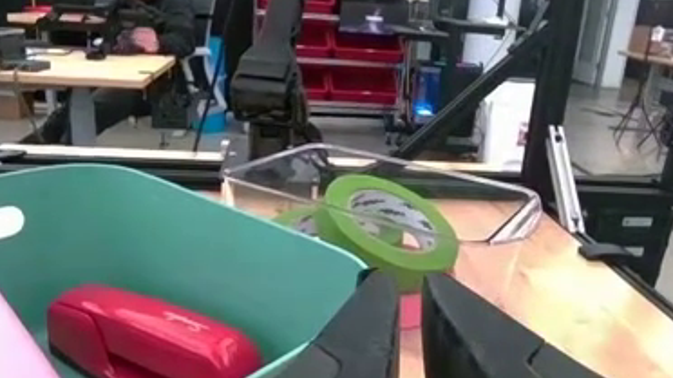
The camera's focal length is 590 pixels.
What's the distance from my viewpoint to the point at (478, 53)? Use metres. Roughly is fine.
about 4.50 metres
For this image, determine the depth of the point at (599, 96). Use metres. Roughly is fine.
about 4.69 metres
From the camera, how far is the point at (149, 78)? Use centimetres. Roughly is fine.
about 210 centimetres
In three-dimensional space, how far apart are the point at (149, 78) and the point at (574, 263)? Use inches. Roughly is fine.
about 71 inches
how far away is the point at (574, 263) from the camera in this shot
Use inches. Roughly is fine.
about 24 inches
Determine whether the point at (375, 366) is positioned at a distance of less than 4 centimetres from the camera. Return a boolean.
false
